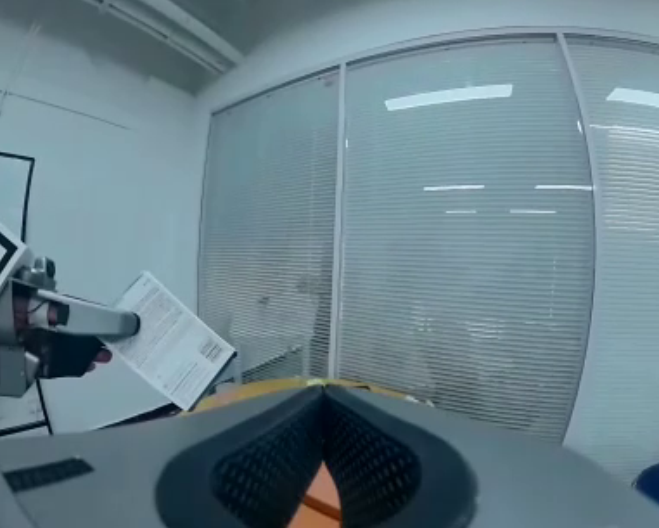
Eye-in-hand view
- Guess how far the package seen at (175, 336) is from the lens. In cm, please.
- approximately 25.3 cm
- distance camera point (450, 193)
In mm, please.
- approximately 1016 mm
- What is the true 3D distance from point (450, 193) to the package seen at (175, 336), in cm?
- approximately 108.3 cm
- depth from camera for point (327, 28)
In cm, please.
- approximately 129.9 cm
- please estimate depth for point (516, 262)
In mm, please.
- approximately 895 mm
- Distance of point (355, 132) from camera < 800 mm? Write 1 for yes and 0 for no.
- 0
